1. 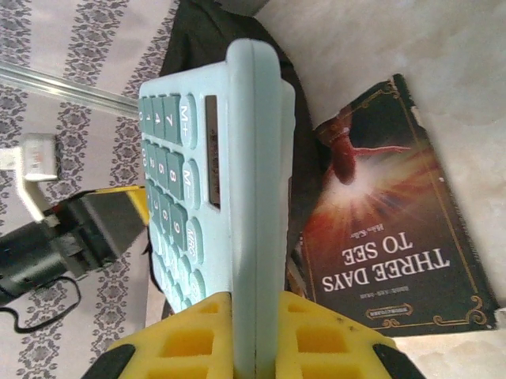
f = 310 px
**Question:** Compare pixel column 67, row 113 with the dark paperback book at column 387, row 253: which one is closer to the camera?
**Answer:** the dark paperback book at column 387, row 253

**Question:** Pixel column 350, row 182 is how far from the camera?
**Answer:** 29.2 cm

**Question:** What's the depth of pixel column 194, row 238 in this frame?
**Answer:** 11.0 cm

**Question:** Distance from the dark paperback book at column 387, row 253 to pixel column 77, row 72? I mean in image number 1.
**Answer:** 76.3 cm

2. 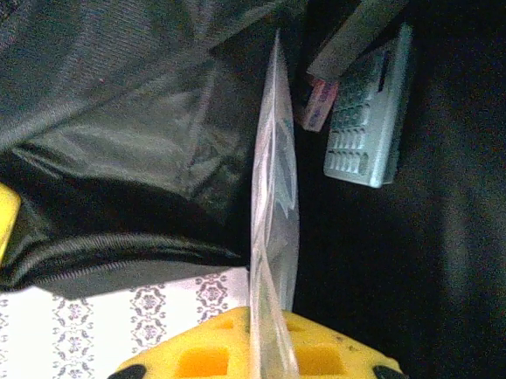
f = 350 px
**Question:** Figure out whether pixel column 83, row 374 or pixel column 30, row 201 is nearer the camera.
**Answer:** pixel column 30, row 201

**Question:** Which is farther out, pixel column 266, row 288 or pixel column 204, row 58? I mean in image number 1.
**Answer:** pixel column 204, row 58

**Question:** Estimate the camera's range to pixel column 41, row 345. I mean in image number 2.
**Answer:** 61.2 cm

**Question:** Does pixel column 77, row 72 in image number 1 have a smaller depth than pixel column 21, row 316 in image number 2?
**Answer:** no

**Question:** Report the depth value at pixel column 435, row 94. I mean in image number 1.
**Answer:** 24.9 cm

